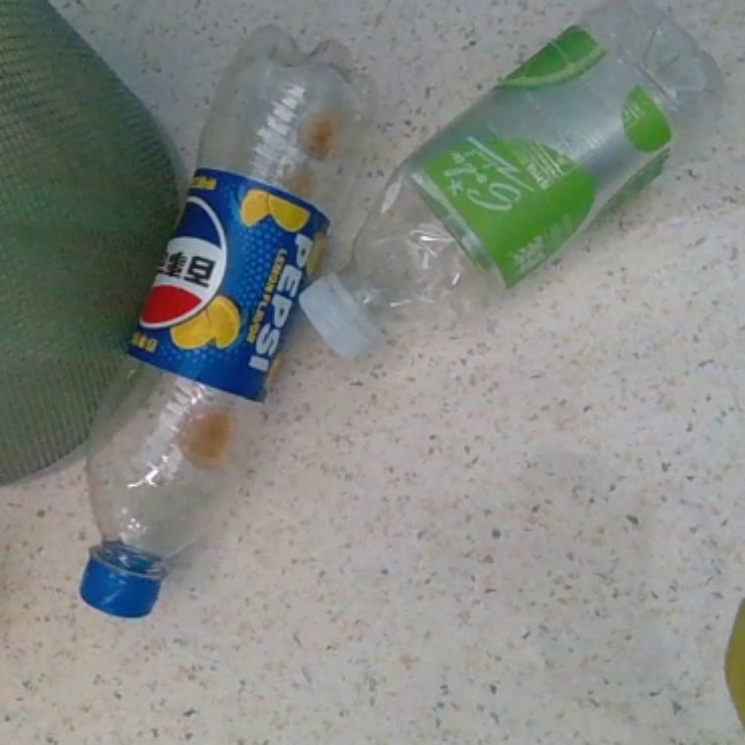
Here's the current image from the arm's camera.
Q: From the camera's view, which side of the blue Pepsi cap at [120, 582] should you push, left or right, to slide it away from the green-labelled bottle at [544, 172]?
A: Right.
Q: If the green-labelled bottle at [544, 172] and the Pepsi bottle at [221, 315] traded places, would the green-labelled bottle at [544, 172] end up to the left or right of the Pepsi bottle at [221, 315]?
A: Left.
